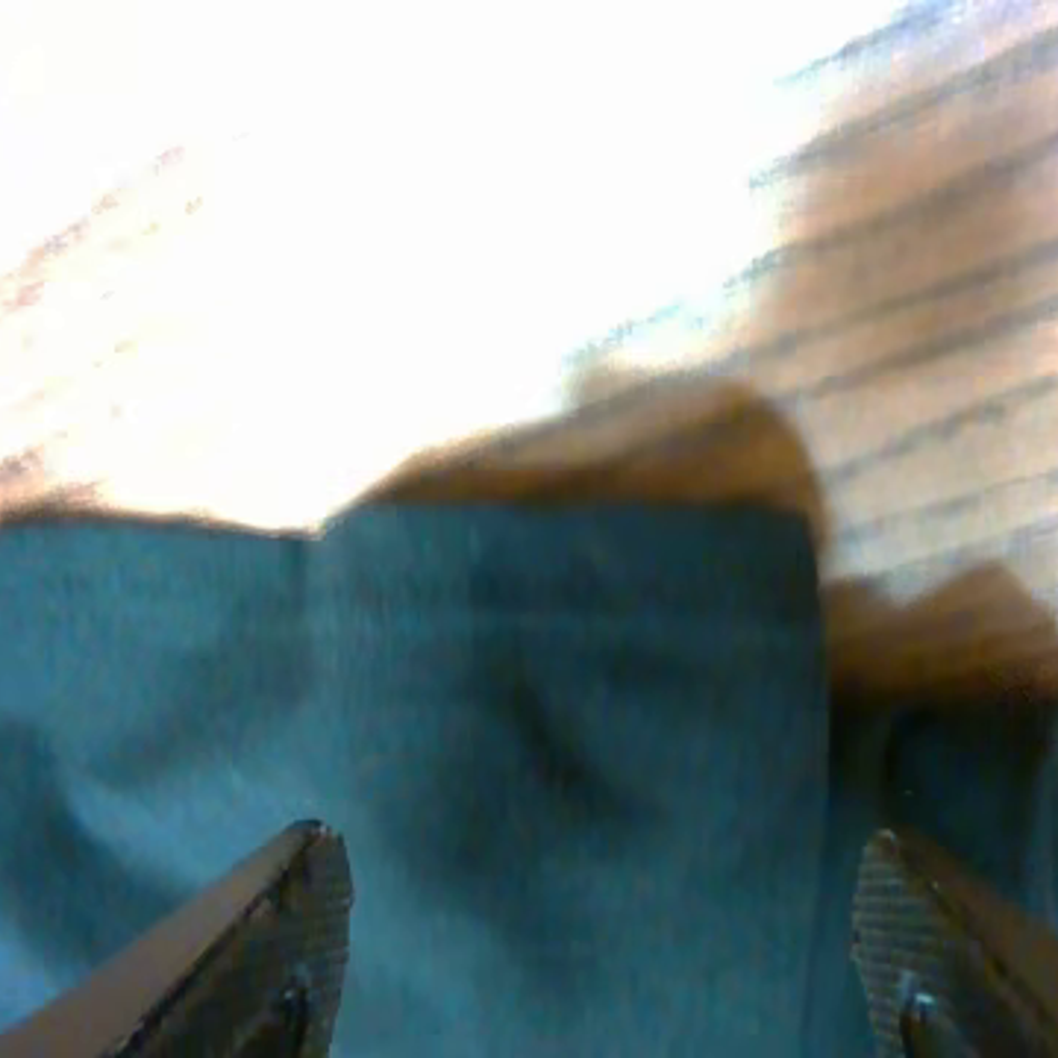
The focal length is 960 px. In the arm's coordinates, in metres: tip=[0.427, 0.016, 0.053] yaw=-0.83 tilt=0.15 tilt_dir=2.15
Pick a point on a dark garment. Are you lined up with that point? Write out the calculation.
Dark garment: pixel (506, 689)
Going straight down, the gripper lands at: (651, 634)
Error right in the picture ≈ -0.022 m
Error up in the picture ≈ -0.009 m
Picture right, in the arm's axes = (cos(yaw), sin(yaw)) = (cos(-0.83), sin(-0.83)) = (0.675, -0.738)
Picture up, in the arm's axes = (-sin(yaw), cos(yaw)) = (0.738, 0.675)
Move = error right × picture right + error up × picture up = -0.022 × (0.675, -0.738) + (-0.009) × (0.738, 0.675) = (-0.021, 0.010) m
Goal = tip + move = (0.427, 0.016) + (-0.021, 0.010) = (0.406, 0.026) m
Distance to move = √((-0.021)² + 0.010²) = 0.023 m
Lined up (within 0.02 m)? 0.023 ≥ 0.02, so no
